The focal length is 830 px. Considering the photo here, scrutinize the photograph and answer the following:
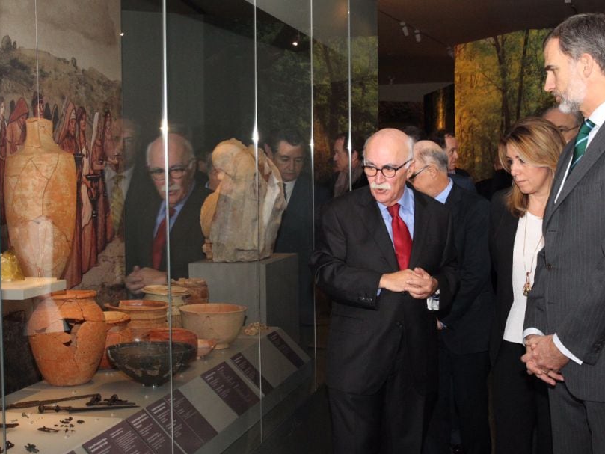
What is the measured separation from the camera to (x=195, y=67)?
3.57 meters

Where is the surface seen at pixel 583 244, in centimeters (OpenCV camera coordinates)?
(77, 5, 229)

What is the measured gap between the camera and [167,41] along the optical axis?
3.31 m

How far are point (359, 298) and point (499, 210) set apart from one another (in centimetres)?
78

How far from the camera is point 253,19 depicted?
4.35m

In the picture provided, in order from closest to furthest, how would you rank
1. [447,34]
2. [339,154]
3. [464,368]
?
[464,368] → [339,154] → [447,34]

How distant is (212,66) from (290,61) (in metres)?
1.20

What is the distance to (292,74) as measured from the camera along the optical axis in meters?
4.94

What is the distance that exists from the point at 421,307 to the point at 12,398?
158 centimetres

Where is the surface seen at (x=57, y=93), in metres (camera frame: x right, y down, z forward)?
(-0.77, -0.42, 2.57)

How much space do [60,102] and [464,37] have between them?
10.4 meters

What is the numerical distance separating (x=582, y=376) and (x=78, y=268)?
1.59m

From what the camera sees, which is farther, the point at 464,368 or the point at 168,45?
the point at 464,368

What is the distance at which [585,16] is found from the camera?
2385 millimetres

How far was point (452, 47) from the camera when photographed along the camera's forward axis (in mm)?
13105

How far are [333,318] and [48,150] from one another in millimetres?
1351

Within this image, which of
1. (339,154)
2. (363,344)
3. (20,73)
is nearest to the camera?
(20,73)

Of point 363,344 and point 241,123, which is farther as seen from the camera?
point 241,123

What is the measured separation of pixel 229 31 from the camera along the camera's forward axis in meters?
3.98

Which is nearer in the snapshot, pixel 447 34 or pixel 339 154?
pixel 339 154

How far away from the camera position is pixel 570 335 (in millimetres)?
2281

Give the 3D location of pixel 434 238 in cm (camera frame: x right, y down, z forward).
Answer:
(52, 4, 331)

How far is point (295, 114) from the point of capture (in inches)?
198
